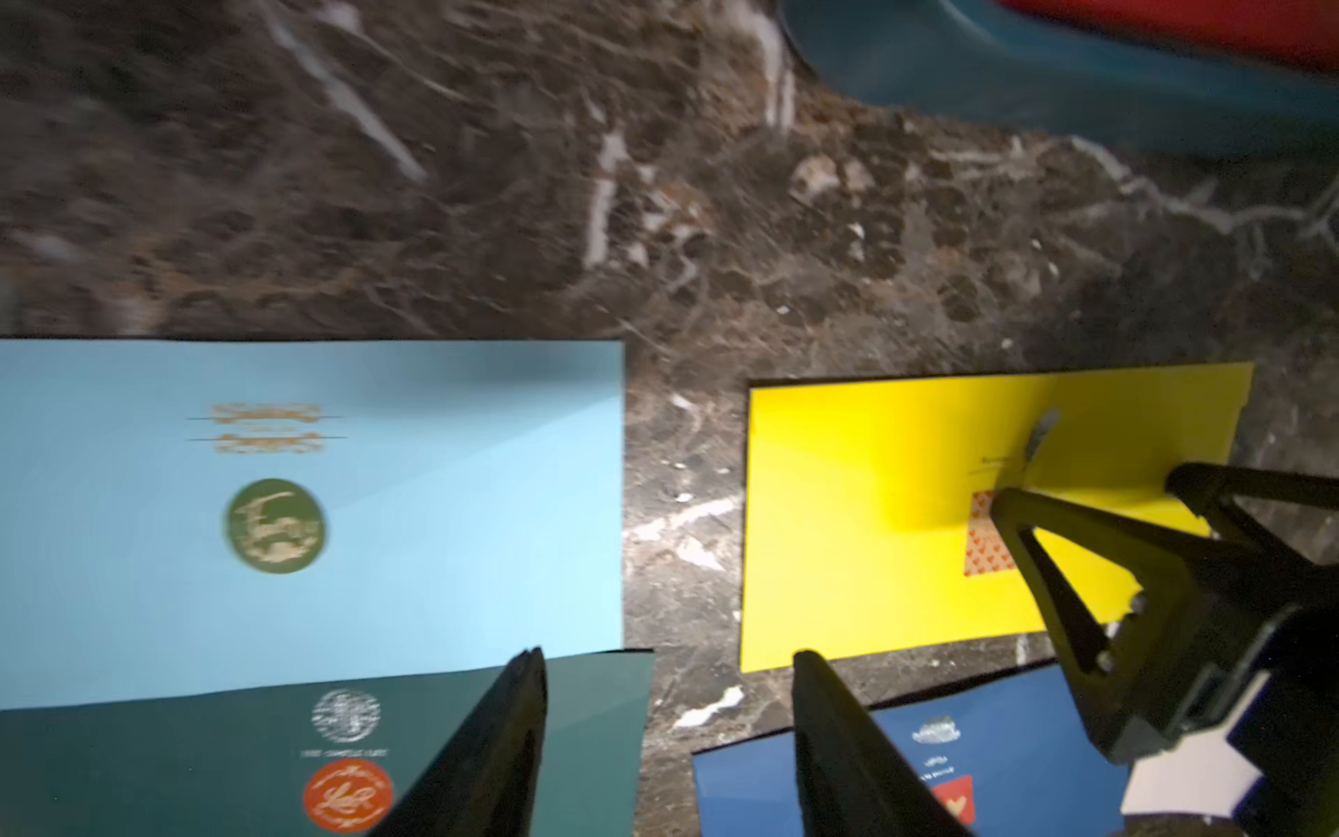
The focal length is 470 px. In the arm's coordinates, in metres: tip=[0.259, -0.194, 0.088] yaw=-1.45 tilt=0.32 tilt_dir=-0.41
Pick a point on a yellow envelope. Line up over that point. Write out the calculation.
Yellow envelope: at (872, 460)
Where the gripper would land: (623, 514)
Error right in the image ≈ 0.094 m
Error up in the image ≈ 0.014 m
Image right, in the arm's axes = (cos(yaw), sin(yaw)) = (cos(-1.45), sin(-1.45)) = (0.121, -0.993)
Image up, in the arm's axes = (-sin(yaw), cos(yaw)) = (0.993, 0.121)
Move = error right · image right + error up · image up = 0.094 · (0.121, -0.993) + 0.014 · (0.993, 0.121) = (0.025, -0.092) m
Goal = tip + move = (0.259, -0.194) + (0.025, -0.092) = (0.284, -0.286) m
Distance to move = √(0.025² + (-0.092)²) = 0.095 m
Lined up to begin with (within 0.02 m)? 0.095 ≥ 0.02, so no
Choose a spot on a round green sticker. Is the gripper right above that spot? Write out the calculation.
Round green sticker: at (276, 521)
Where the gripper would land: (623, 514)
Error right in the image ≈ -0.112 m
Error up in the image ≈ 0.005 m
Image right, in the arm's axes = (cos(yaw), sin(yaw)) = (cos(-1.45), sin(-1.45)) = (0.121, -0.993)
Image up, in the arm's axes = (-sin(yaw), cos(yaw)) = (0.993, 0.121)
Move = error right · image right + error up · image up = -0.112 · (0.121, -0.993) + 0.005 · (0.993, 0.121) = (-0.009, 0.112) m
Goal = tip + move = (0.259, -0.194) + (-0.009, 0.112) = (0.250, -0.082) m
Distance to move = √((-0.009)² + 0.112²) = 0.112 m
Lined up (within 0.02 m)? 0.112 ≥ 0.02, so no
